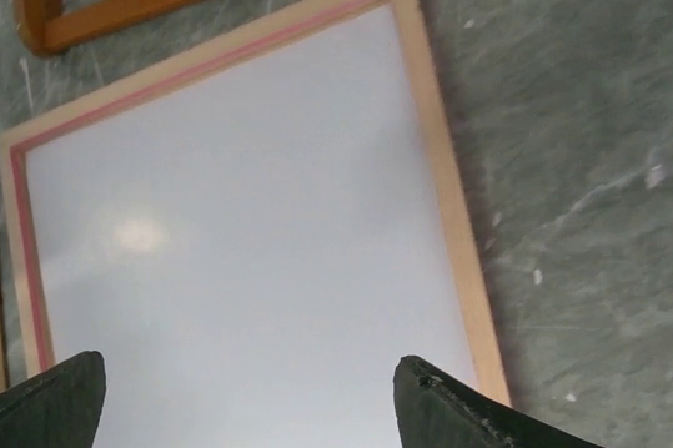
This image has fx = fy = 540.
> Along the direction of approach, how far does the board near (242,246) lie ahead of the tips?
Around 183 millimeters forward.
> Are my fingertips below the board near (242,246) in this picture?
Yes.
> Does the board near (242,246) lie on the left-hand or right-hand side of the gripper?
The board near (242,246)? left.
